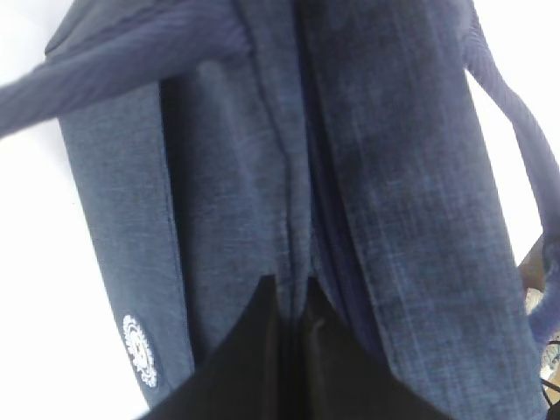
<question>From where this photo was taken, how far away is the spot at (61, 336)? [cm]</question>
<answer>27.8</answer>
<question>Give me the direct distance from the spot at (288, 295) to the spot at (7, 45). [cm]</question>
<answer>25.5</answer>
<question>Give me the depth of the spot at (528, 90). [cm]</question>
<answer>42.6</answer>
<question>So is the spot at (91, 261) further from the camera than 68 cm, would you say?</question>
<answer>no</answer>
